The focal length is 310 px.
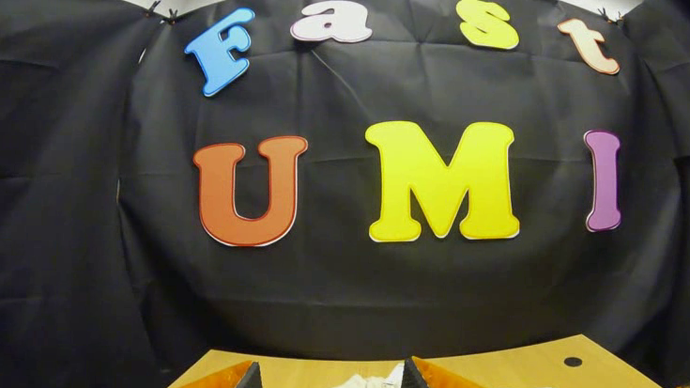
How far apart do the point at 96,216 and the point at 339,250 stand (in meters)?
0.717

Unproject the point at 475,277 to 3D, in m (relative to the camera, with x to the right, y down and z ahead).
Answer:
(0.295, 0.202, 0.602)

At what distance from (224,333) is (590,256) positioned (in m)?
1.011

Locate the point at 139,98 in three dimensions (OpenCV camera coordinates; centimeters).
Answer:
(-65.3, -38.8, 76.6)

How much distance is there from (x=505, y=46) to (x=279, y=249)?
2.876 feet

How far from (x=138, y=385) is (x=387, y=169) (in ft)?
3.431

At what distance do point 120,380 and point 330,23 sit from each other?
1.362m

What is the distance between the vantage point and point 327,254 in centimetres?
66.1

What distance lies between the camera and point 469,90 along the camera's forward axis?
2.165 feet

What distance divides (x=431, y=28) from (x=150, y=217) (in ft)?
3.206

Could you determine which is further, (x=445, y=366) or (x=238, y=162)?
(x=238, y=162)

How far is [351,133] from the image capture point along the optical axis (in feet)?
2.250

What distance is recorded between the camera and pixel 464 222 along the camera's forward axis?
2.013 feet

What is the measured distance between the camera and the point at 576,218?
57.6 centimetres

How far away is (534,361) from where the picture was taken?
1.677 feet

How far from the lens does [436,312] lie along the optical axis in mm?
613

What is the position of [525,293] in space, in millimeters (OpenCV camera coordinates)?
(438, 252, 591)

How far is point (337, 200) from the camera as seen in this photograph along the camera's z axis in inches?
26.40

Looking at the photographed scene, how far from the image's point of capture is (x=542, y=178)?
1.970 feet
